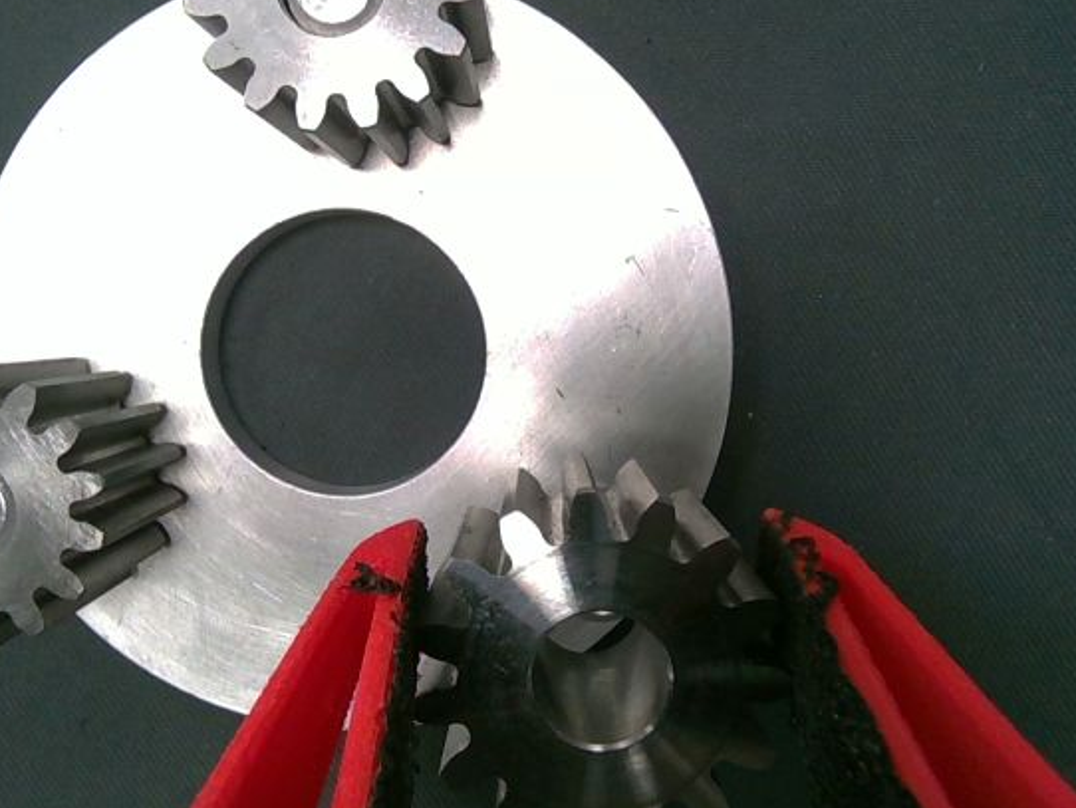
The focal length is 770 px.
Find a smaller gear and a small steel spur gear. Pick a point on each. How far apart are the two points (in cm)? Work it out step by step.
Smaller gear: at (28, 497), depth: about 11.0 cm
Small steel spur gear: at (342, 6), depth: about 10.9 cm
Gap across the image: about 8.5 cm
Depth gap = 11.0 - 10.9 = 0.1 cm
Total distance = sqrt(gap across the image^2 + depth gap^2) = sqrt(8.5^2 + 0.1^2) = 8.5 cm
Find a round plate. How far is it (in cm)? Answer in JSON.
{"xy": [143, 179], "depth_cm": 13.4}
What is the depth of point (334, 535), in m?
0.138
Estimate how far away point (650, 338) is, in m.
0.135
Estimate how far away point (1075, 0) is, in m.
0.140
